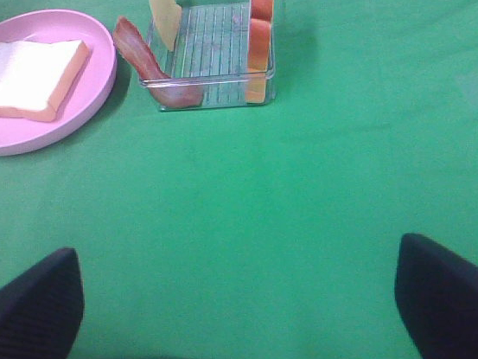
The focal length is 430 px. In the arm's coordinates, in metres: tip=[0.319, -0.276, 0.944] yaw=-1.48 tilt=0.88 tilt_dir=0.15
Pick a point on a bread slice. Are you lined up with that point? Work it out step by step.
Bread slice: pixel (20, 79)
Going straight down, the gripper lands at: (243, 352)
Offset right in the picture ≈ -0.223 m
Offset up in the picture ≈ 0.260 m
Picture right, in the arm's axes = (cos(yaw), sin(yaw)) = (cos(-1.48), sin(-1.48)) = (0.091, -0.996)
Picture up, in the arm's axes = (-sin(yaw), cos(yaw)) = (0.996, 0.091)
Move = offset right * picture right + offset up * picture up = -0.223 * (0.091, -0.996) + 0.260 * (0.996, 0.091) = (0.239, 0.246) m
Goal = tip + move = (0.319, -0.276) + (0.239, 0.246) = (0.558, -0.030) m
Length of the move = sqrt(0.239^2 + 0.246^2) = 0.343 m
Lined up (within 0.02 m)? 0.343 >= 0.02, so no
